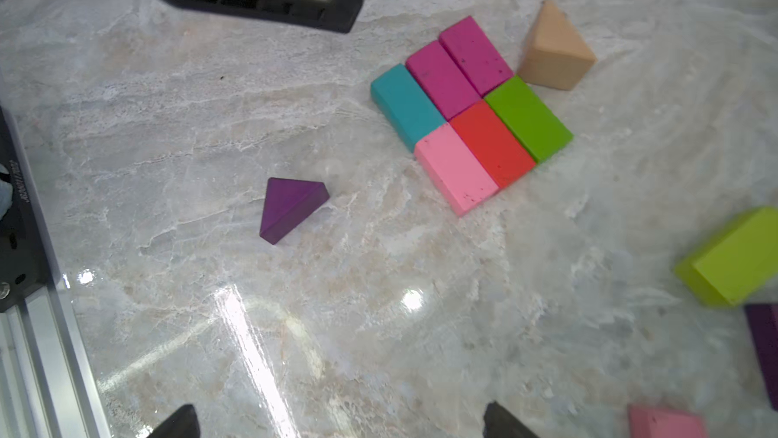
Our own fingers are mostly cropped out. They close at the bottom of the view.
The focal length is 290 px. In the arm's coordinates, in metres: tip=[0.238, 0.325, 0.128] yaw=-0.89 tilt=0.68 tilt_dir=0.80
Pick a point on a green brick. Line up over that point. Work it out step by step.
Green brick: at (518, 106)
Going straight down, the gripper lands at: (363, 366)
Gap right in the picture ~ 0.115 m
Gap up in the picture ~ 0.172 m
Picture right, in the arm's axes = (cos(yaw), sin(yaw)) = (cos(-0.89), sin(-0.89)) = (0.629, -0.777)
Picture up, in the arm's axes = (-sin(yaw), cos(yaw)) = (0.777, 0.629)
Move = gap right * picture right + gap up * picture up = 0.115 * (0.629, -0.777) + 0.172 * (0.777, 0.629) = (0.206, 0.019) m
New position = tip + move = (0.238, 0.325) + (0.206, 0.019) = (0.444, 0.344) m
Length of the move = sqrt(0.206**2 + 0.019**2) = 0.207 m
Lined up already (within 0.02 m)? 0.207 >= 0.02, so no
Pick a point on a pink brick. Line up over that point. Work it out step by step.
Pink brick: at (463, 182)
Going straight down, the gripper lands at: (363, 366)
Gap right in the picture ~ 0.073 m
Gap up in the picture ~ 0.120 m
Picture right, in the arm's axes = (cos(yaw), sin(yaw)) = (cos(-0.89), sin(-0.89)) = (0.629, -0.777)
Picture up, in the arm's axes = (-sin(yaw), cos(yaw)) = (0.777, 0.629)
Move = gap right * picture right + gap up * picture up = 0.073 * (0.629, -0.777) + 0.120 * (0.777, 0.629) = (0.139, 0.019) m
New position = tip + move = (0.238, 0.325) + (0.139, 0.019) = (0.377, 0.344) m
Length of the move = sqrt(0.139**2 + 0.019**2) = 0.140 m
Lined up already (within 0.02 m)? 0.140 >= 0.02, so no
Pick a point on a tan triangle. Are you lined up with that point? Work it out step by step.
Tan triangle: at (555, 35)
Going straight down, the gripper lands at: (363, 366)
Gap right in the picture ~ 0.137 m
Gap up in the picture ~ 0.210 m
Picture right, in the arm's axes = (cos(yaw), sin(yaw)) = (cos(-0.89), sin(-0.89)) = (0.629, -0.777)
Picture up, in the arm's axes = (-sin(yaw), cos(yaw)) = (0.777, 0.629)
Move = gap right * picture right + gap up * picture up = 0.137 * (0.629, -0.777) + 0.210 * (0.777, 0.629) = (0.249, 0.026) m
New position = tip + move = (0.238, 0.325) + (0.249, 0.026) = (0.487, 0.351) m
Length of the move = sqrt(0.249**2 + 0.026**2) = 0.250 m
Lined up (within 0.02 m)? 0.250 >= 0.02, so no
